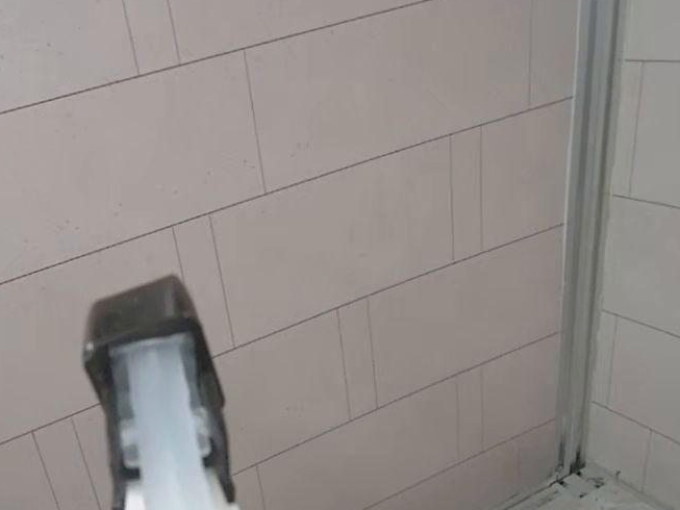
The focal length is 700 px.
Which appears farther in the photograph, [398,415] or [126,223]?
[398,415]

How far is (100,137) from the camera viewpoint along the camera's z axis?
0.571 metres

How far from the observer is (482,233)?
0.815m

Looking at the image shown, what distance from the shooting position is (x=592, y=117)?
82.1 cm

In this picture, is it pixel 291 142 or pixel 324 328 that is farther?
pixel 324 328

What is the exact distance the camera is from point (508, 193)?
820 mm

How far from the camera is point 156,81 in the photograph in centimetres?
58.7

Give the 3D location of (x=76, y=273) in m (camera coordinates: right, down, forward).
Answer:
(-0.229, 0.016, 0.580)

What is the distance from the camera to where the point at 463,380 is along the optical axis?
2.815 ft

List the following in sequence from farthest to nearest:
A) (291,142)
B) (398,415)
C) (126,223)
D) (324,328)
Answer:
(398,415) > (324,328) > (291,142) > (126,223)

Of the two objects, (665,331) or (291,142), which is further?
(665,331)

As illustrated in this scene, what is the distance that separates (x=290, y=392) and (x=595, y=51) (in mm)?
446

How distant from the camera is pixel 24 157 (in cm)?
54.0

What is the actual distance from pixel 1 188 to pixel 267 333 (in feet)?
0.925

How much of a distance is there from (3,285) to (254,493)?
343 millimetres

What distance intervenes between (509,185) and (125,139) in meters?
0.427

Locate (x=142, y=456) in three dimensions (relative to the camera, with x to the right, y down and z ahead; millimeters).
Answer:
(-22, 21, 74)

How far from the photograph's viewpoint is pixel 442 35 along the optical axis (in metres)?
0.726

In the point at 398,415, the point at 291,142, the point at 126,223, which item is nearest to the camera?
the point at 126,223

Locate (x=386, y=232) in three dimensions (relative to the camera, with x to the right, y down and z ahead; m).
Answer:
(0.041, -0.015, 0.746)

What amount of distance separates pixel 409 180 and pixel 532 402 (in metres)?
0.353

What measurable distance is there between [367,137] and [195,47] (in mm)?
188

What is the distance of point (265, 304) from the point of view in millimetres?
688
